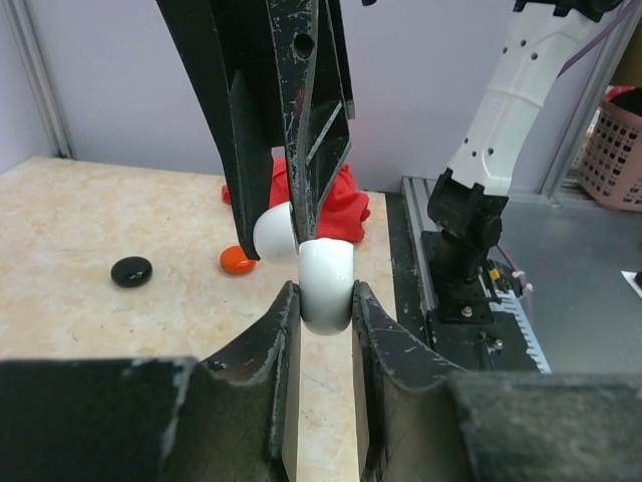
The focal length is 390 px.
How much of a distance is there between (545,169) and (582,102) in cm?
13.6

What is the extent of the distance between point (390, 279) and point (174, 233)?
1.091ft

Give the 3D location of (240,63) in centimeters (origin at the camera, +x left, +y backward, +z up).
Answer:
(3.9, -17.8, 8.1)

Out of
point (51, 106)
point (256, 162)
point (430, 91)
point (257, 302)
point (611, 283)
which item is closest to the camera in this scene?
point (256, 162)

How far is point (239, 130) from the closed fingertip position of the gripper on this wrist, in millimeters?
78

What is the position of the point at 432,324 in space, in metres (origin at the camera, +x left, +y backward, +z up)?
(-0.131, -0.482, -0.102)

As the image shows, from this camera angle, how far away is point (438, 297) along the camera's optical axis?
0.513 m

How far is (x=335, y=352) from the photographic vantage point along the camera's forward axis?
17.28 inches

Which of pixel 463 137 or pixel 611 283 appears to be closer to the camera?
pixel 611 283

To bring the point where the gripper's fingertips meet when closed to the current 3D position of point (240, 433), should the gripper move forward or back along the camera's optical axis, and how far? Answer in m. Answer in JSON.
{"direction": "back", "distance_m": 0.095}

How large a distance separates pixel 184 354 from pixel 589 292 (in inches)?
21.61

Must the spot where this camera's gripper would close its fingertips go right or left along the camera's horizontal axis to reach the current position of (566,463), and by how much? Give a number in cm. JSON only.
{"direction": "right", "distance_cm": 1.7}

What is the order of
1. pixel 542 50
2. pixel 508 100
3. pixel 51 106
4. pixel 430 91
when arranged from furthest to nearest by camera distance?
pixel 51 106, pixel 430 91, pixel 508 100, pixel 542 50

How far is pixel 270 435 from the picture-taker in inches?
2.93

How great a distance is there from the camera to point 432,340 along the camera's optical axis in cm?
46.5

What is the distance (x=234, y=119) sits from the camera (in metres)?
0.159

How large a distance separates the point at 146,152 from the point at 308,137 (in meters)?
0.777

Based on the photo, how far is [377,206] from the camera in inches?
28.25

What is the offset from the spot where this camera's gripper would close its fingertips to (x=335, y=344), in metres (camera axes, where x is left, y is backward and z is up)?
(-0.010, -0.299, -0.099)

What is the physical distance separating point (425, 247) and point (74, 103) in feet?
2.435

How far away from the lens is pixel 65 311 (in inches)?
17.83

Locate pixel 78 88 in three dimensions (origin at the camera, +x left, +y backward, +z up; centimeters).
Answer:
(48.8, -76.4, 30.1)

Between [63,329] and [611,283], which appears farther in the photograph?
[611,283]

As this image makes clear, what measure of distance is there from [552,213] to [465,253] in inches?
13.89

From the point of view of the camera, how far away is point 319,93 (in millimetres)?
186

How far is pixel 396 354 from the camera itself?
0.276 feet

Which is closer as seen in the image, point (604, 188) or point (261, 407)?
point (261, 407)
